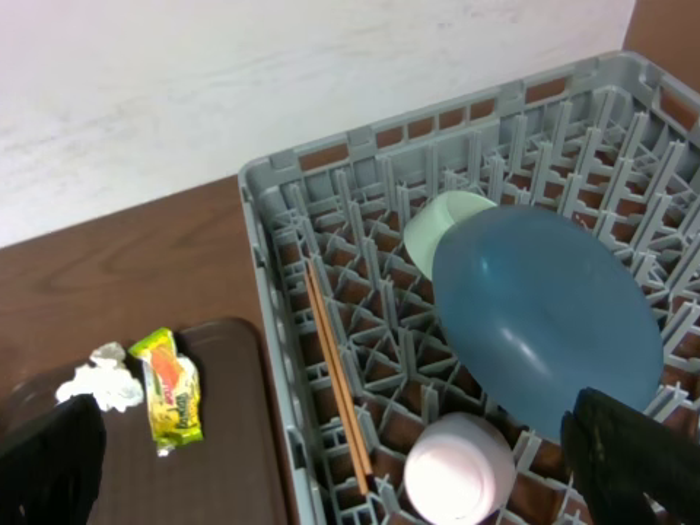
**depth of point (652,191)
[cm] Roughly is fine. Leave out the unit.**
52

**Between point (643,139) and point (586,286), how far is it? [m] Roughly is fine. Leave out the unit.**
0.31

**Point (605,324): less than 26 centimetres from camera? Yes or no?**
no

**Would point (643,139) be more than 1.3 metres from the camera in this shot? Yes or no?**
no

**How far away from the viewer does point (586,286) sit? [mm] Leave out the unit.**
357

